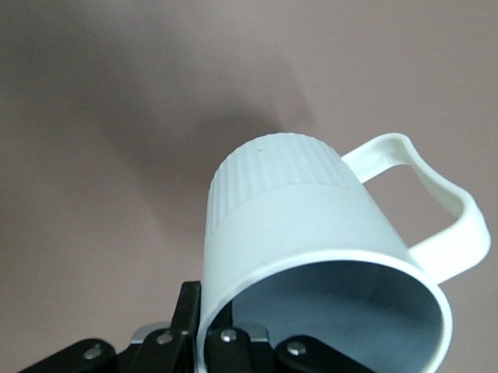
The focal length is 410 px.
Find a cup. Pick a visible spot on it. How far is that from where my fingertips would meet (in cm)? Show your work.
Where the fingertips would meet: at (207, 302), depth ≈ 16.4 cm
Cup: at (305, 255), depth ≈ 11.8 cm
Ahead = object depth − fingertip depth = 11.8 − 16.4 = -4.6 cm
Right of the fingertips ≈ 3.2 cm
Down from the fingertips ≈ -3.0 cm
Total distance = √(ahead² + right² + down²) = √((-4.6)² + 3.2² + (-3.0)²) = 6.4 cm
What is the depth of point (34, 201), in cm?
27.3
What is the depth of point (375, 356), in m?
0.16
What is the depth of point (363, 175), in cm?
20.7
